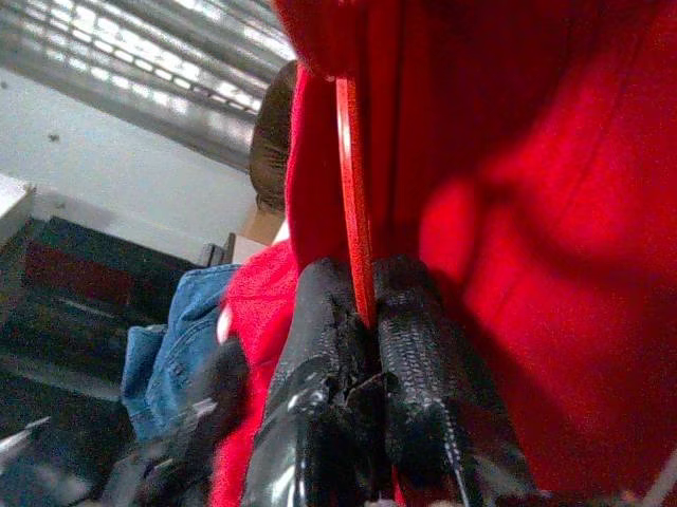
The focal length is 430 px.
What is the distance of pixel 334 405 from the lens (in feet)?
0.19

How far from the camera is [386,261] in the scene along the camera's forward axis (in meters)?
0.08

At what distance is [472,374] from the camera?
0.203 ft

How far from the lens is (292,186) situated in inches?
4.08

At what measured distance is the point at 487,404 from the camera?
0.06 metres

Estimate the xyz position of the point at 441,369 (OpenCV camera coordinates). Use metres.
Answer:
(0.014, 0.017, 0.059)

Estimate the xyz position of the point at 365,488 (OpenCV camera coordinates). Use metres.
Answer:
(0.004, 0.032, 0.057)

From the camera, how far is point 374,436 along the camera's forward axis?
2.40 inches

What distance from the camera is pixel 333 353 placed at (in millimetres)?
63

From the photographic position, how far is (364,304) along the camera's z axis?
0.07 m

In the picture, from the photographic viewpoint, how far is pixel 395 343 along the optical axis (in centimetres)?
6.4

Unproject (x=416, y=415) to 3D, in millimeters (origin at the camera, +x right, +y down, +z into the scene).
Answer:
(10, 22, 55)
